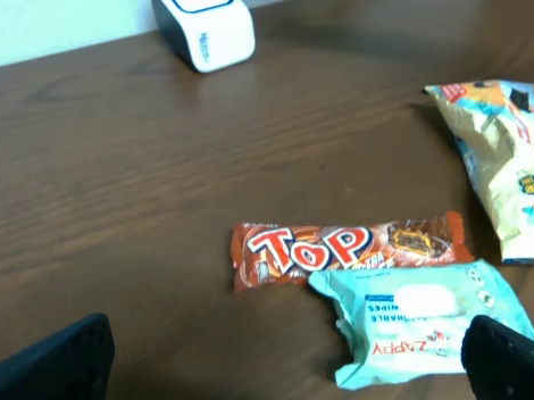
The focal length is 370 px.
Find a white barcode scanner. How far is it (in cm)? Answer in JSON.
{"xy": [206, 26], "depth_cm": 41.2}
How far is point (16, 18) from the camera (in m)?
0.435
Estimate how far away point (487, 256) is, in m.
0.275
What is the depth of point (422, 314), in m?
0.209
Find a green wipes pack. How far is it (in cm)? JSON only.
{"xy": [408, 308], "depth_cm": 20.9}
